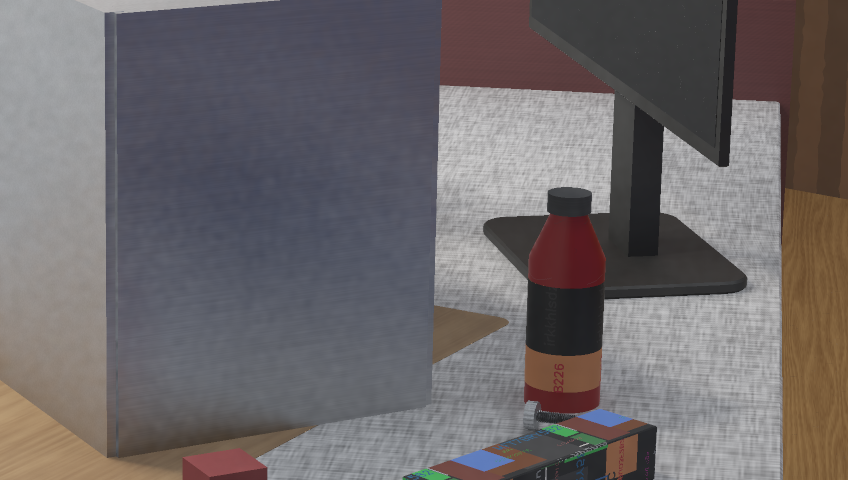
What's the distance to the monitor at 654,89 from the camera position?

approximately 7.1 feet

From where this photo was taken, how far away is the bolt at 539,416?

approximately 6.3 feet

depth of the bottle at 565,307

approximately 6.3 feet

